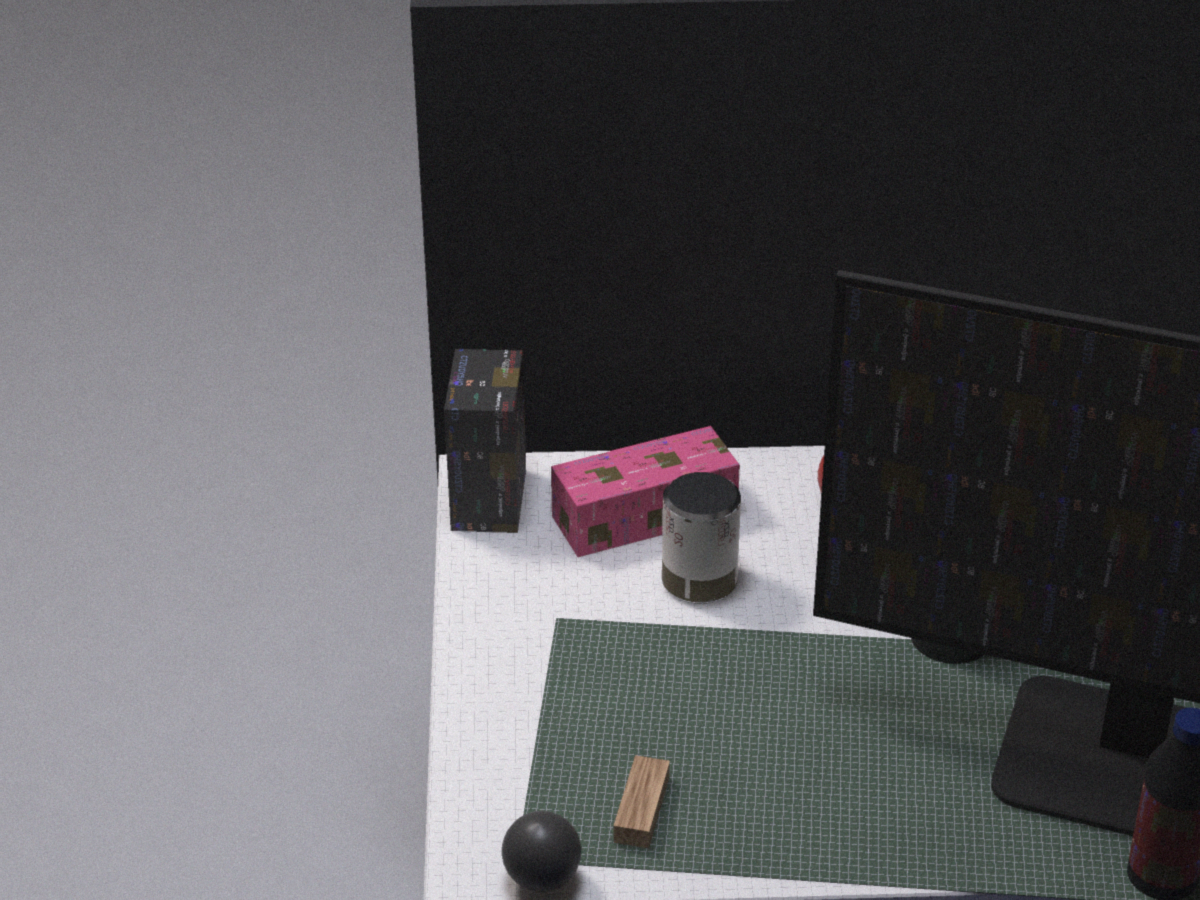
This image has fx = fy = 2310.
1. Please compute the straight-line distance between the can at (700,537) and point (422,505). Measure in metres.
1.67 m.
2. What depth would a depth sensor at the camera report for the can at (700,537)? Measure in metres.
2.18 m.
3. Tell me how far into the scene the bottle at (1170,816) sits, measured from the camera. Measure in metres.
1.87 m.
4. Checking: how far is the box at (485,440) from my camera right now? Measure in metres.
2.25 m.
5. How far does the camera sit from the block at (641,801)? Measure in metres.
1.99 m.
